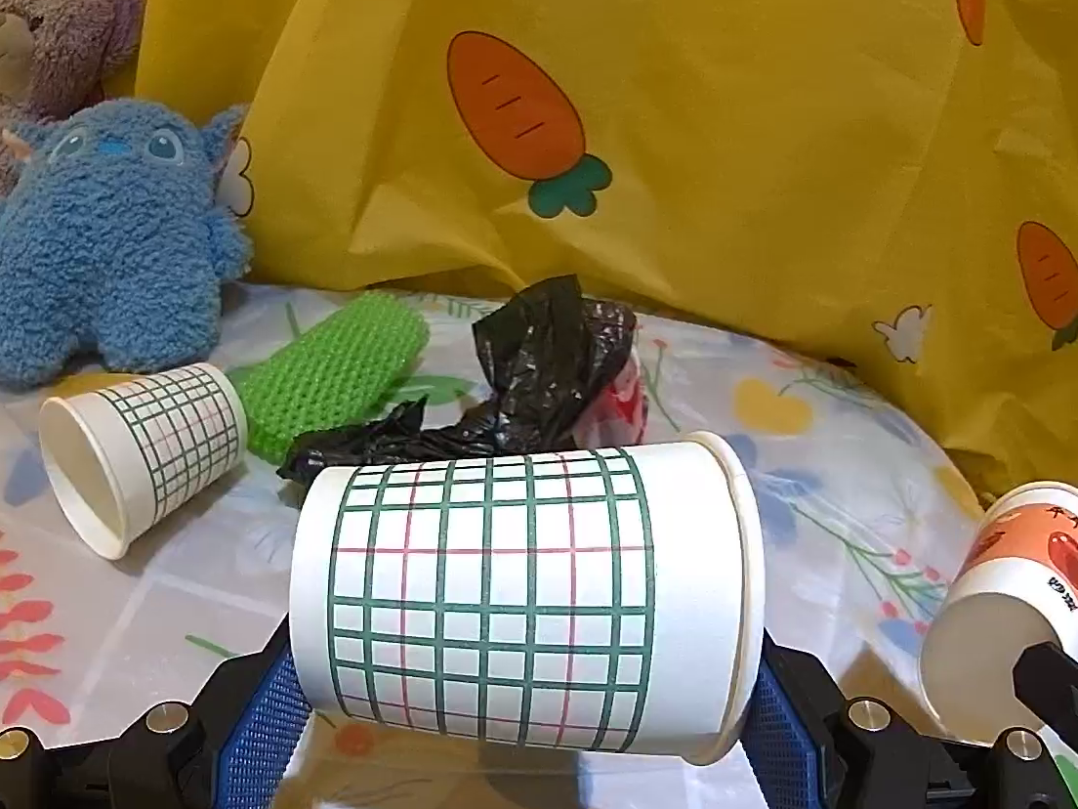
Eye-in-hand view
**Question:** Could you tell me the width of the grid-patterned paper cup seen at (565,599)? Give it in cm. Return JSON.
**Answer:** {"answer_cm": 5.1}

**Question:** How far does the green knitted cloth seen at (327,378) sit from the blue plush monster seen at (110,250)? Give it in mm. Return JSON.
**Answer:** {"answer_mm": 155}

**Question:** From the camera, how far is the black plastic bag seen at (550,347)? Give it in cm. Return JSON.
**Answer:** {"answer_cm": 24.8}

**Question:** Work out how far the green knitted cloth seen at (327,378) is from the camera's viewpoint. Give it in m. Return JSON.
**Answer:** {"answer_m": 0.281}

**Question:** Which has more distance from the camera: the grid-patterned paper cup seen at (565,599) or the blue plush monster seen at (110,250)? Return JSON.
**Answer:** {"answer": "blue plush monster"}

